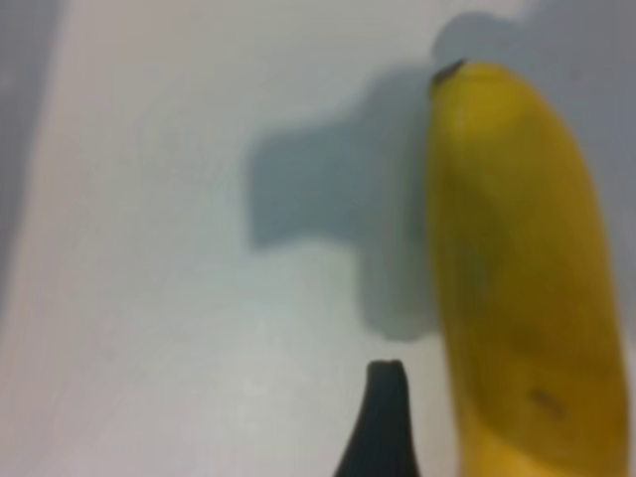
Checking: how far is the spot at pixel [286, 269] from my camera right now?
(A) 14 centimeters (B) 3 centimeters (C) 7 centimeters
A

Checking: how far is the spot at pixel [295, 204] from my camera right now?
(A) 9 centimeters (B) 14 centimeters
B

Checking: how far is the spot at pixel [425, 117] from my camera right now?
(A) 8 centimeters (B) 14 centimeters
B

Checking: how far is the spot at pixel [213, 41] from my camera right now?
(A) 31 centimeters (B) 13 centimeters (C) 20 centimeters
B

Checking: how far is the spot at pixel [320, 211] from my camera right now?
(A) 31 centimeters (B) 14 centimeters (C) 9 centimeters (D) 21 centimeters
B

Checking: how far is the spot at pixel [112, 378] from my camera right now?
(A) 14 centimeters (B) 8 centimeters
A

